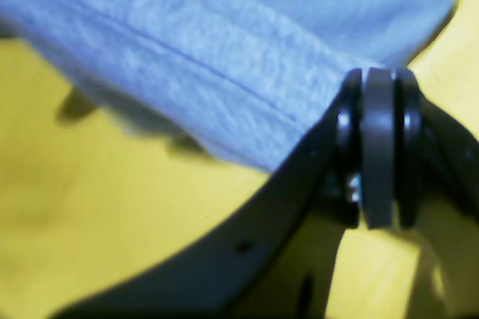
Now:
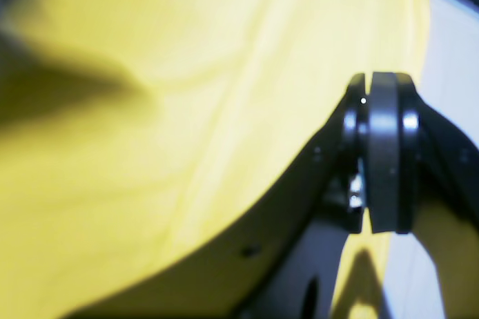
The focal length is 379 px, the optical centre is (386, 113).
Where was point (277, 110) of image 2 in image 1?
[465, 11]
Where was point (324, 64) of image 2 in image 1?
out of view
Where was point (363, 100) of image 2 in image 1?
on the gripper
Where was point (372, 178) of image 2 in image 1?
on the gripper
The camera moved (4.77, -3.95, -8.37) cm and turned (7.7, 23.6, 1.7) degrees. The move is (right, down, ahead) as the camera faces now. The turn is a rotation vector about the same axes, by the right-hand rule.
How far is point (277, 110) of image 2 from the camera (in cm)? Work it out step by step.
Match in image 1: (465, 11)
Lens distortion: small
With the camera's turn undone = (465, 11) rotated by (-7.7, -23.6, -1.7) degrees = (304, 65)
Parallax in y = 65 − 110 = -45 px
Pixels from centre = 65 − 113 = -48 px
Depth = (focal length × move down − pixels from centre × move ahead) ÷ parallax = (379 × (-3.95) − (-48) × (-8.37)) ÷ (-45) = (-1497.05 − 401.76) ÷ (-45) = -1898.81 ÷ (-45) = 42.2 cm
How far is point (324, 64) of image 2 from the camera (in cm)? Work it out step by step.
Match in image 1: out of view, so can't triangulate
Depth ≈ 46.8 cm
